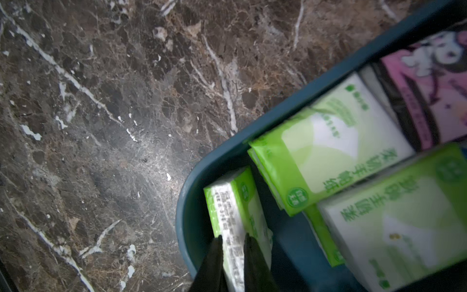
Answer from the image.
How far is the fingertip position from the green pack at (x=235, y=210) in cm?
The gap is 1.8 centimetres.
